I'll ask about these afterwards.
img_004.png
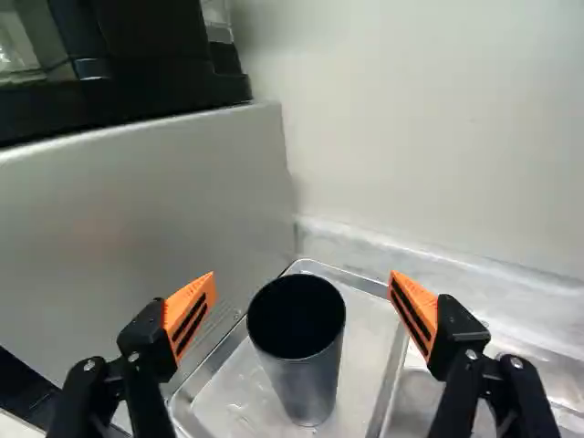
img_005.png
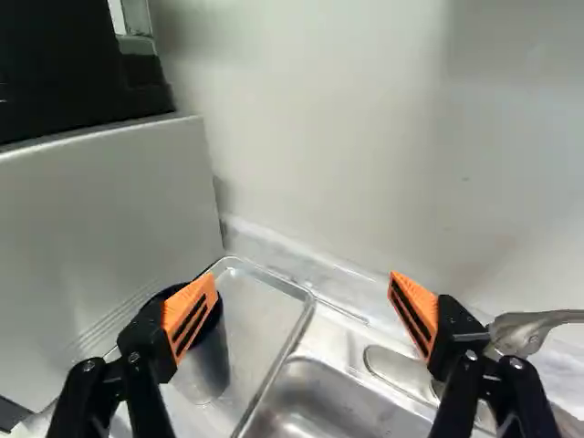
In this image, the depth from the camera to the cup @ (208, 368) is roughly 25.6 centimetres.
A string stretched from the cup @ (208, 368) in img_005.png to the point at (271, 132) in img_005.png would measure 35.4 centimetres.
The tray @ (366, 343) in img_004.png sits 33.7 centimetres from the camera.
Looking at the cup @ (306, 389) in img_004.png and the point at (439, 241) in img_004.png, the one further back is the point at (439, 241) in img_004.png.
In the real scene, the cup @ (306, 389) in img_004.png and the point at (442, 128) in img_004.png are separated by 34.8 centimetres, point to point.
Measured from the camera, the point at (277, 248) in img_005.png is 47.6 centimetres away.
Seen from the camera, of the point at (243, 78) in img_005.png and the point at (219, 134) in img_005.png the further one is the point at (219, 134) in img_005.png.
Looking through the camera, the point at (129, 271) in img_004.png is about 19.6 centimetres away.
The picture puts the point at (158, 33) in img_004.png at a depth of 20.0 centimetres.
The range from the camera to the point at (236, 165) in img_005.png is 44.6 centimetres.
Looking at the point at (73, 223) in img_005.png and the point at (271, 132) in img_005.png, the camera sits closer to the point at (73, 223) in img_005.png.
